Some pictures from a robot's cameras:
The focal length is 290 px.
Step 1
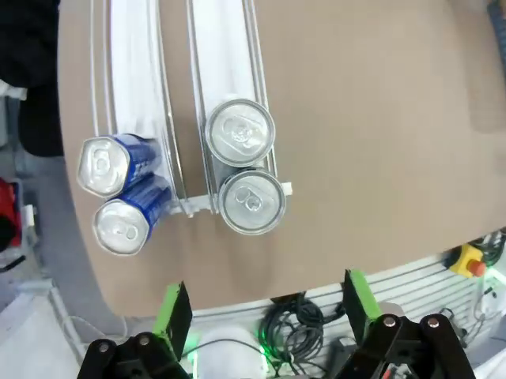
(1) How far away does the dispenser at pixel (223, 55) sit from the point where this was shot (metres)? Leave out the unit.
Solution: 0.337
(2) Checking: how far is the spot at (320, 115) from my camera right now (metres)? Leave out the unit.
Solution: 0.369
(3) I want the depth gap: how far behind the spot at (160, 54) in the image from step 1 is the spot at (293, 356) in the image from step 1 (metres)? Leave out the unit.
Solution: 0.220
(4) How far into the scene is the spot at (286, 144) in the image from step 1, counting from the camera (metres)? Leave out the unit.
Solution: 0.371
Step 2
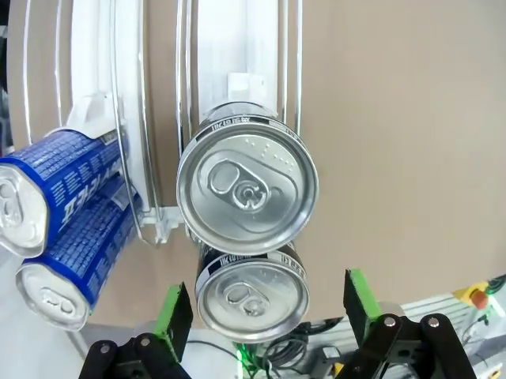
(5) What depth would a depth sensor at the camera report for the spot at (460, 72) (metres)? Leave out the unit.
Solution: 0.232
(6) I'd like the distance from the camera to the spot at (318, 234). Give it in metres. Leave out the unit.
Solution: 0.289
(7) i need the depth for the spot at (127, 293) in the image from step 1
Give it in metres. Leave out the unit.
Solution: 0.388
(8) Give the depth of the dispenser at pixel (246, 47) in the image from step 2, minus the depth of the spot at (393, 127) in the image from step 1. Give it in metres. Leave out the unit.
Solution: -0.170
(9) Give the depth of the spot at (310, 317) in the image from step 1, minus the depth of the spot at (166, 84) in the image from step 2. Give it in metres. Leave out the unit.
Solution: 0.340
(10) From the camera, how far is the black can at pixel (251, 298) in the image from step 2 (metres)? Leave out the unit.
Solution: 0.127
